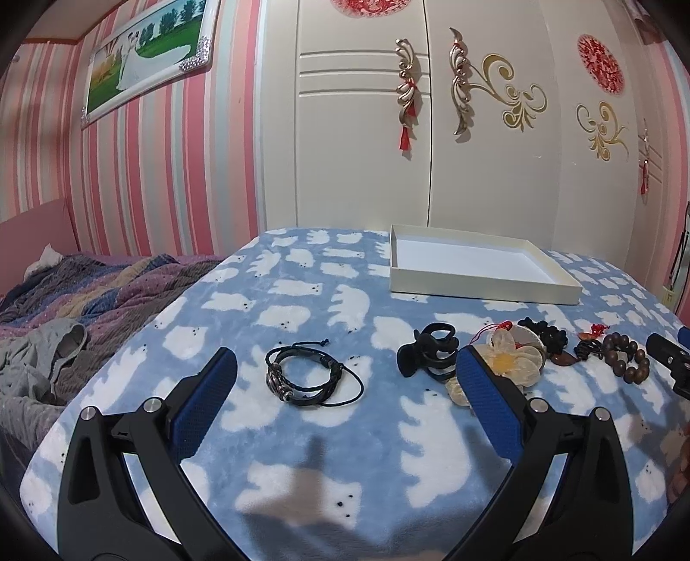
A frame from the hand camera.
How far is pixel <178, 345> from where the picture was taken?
22.9 centimeters

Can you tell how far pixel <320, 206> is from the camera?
61.6 centimeters

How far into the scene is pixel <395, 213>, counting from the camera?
60.3 centimeters

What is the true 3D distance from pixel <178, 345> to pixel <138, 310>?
63.1 centimeters

